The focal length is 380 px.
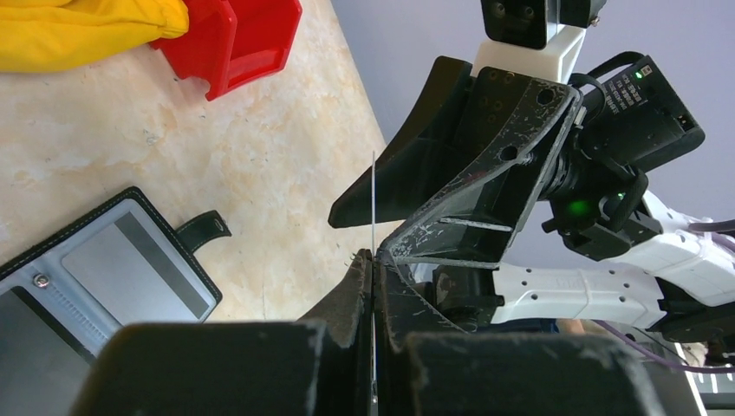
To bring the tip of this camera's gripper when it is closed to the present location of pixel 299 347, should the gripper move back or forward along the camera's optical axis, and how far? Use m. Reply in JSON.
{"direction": "back", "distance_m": 0.117}

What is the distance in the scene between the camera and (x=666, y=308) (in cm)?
42.7

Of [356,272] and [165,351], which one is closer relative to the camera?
[165,351]

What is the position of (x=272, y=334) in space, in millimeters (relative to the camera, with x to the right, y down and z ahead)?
(-9, 11, 33)

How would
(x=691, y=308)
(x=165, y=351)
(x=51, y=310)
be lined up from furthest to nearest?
(x=691, y=308) → (x=51, y=310) → (x=165, y=351)

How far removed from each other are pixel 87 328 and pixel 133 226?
63 mm

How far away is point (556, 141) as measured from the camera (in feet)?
0.633

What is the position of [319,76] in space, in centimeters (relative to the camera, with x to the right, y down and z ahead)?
(-7.6, -18.4, 52.2)

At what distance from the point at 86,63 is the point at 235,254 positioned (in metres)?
0.165

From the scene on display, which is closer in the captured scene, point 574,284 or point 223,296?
point 223,296

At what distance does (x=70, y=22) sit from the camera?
19.6cm

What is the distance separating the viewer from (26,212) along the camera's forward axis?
194 millimetres

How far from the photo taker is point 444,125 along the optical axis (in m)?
0.216

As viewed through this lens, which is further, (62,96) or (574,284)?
(574,284)

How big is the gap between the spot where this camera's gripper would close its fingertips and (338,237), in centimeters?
32.2

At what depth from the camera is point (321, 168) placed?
0.472 meters

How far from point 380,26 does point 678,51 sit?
0.467 metres

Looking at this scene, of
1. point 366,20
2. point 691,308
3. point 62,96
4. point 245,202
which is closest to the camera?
point 62,96

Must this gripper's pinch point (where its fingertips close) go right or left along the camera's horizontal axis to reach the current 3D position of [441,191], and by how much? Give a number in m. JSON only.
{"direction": "right", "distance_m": 0.032}

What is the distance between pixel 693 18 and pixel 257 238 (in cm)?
65.9

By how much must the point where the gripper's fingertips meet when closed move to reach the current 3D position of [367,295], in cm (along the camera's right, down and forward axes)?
(-0.1, 0.3, -5.5)

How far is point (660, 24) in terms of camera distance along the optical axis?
0.542 m

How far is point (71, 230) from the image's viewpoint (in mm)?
206

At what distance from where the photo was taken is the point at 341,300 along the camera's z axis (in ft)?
0.297

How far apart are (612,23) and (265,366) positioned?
0.711m

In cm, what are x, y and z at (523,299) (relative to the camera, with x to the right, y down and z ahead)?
(17.8, 10.8, 44.2)

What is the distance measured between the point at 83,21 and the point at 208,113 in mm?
125
